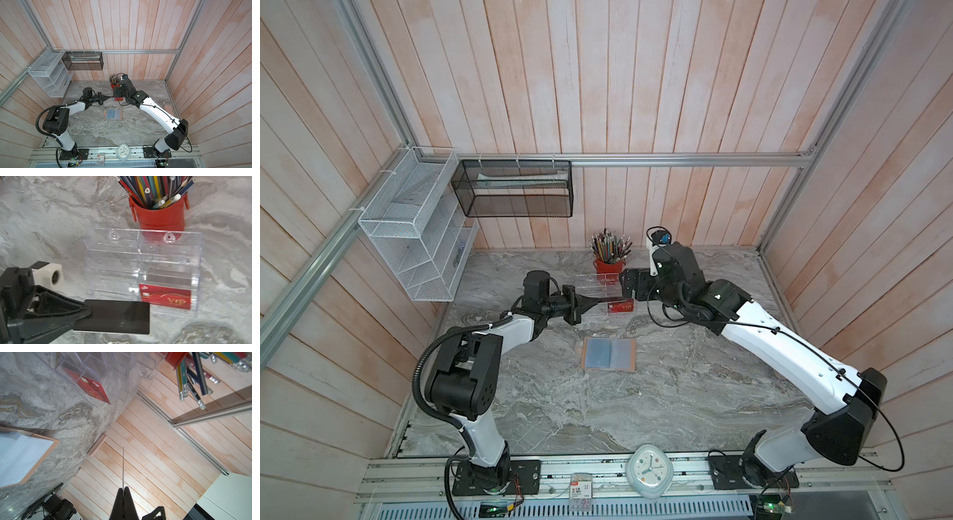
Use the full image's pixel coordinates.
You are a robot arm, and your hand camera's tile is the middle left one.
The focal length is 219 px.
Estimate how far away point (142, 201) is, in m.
0.384
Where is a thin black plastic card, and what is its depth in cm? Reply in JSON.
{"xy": [114, 317], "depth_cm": 25.7}
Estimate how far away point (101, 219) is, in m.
0.525
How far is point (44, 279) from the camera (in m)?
0.324
